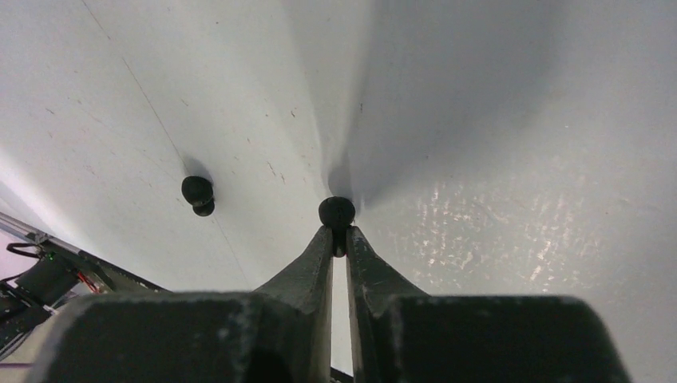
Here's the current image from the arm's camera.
> Estimate depth: the spot at (100, 141). No need to be exact.
23 cm
> how far away is the spot at (140, 43) from the camera in this shot
No need to be exact.
15 cm
> For the spot at (194, 259) and the spot at (111, 128), whose distance to the camera is larger?
The spot at (194, 259)
> Is it the case that the spot at (162, 73) is closer to the camera than the spot at (289, 89)?
No
